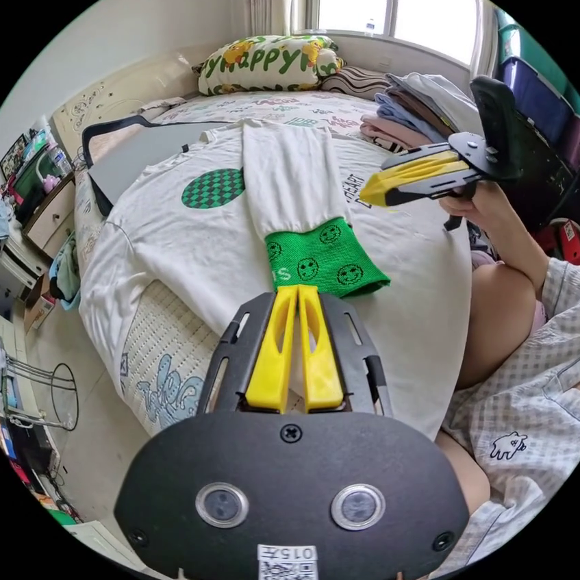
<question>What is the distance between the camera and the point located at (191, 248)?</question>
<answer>Around 23.1 cm.</answer>
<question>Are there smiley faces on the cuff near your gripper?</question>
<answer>Yes, there are smiley faces.</answer>
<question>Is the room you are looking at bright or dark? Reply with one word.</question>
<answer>Bright</answer>
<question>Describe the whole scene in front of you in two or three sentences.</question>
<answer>A white garment with a green cuff is spread out on a bed in a cluttered bedroom, with pillows and a stack of folded clothes farther back by a window. A gripper with yellow fingers is at the front, and a person in checked clothing sits on the right holding another similar gripper. Shelves and assorted belongings are on the left.</answer>
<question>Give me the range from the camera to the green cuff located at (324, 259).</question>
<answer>Around 20.9 cm.</answer>
